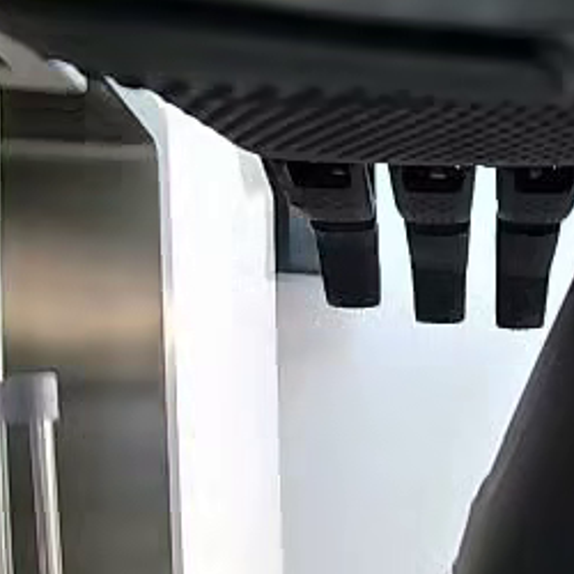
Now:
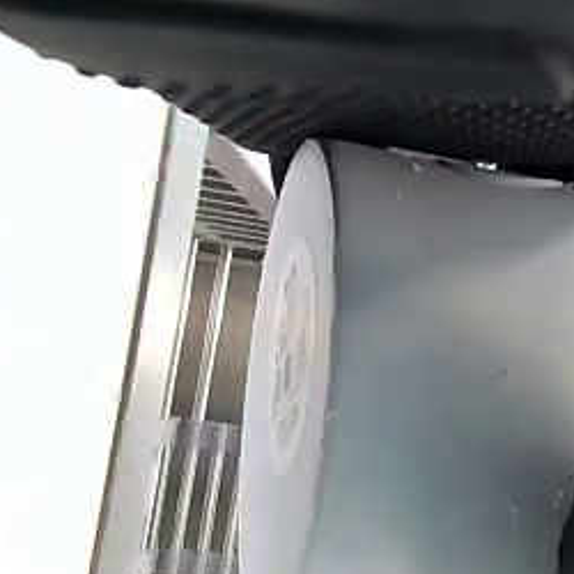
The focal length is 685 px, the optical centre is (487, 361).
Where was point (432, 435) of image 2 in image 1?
out of view
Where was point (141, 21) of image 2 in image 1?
on the gripper
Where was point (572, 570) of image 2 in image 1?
on the gripper
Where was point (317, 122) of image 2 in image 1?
on the gripper
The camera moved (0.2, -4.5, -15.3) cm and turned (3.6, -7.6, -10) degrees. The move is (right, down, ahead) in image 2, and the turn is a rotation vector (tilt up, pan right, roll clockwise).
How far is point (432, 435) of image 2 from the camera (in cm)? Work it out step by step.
Match in image 1: out of view, so can't triangulate
Depth by eye ≈ 7.6 cm
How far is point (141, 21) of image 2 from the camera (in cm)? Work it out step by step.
Match in image 1: it moves with the camera, so can't triangulate
Depth by eye ≈ 5.4 cm
